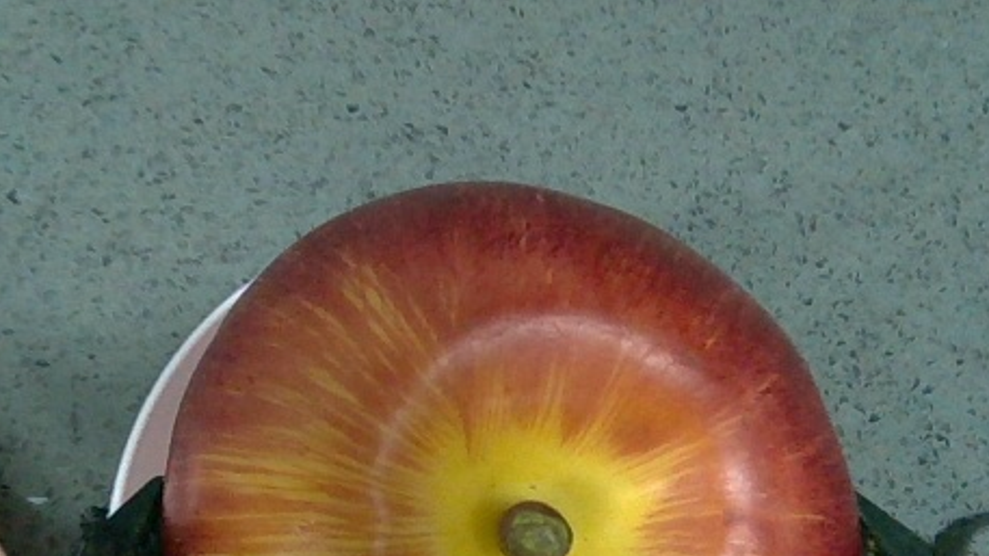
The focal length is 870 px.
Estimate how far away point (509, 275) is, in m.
0.081
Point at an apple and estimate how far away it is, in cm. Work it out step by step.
Pixel: (511, 528)
Edge pixels: (165, 523), (858, 523)
Size in the image = 858 − 165 = 693 px
Physical size ≈ 6.6 cm
Distance from the camera = focal length × physical size / size in the image = 870 × 6.6 / 693 = 8.3 cm
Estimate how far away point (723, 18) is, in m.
0.262
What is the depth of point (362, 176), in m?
0.224
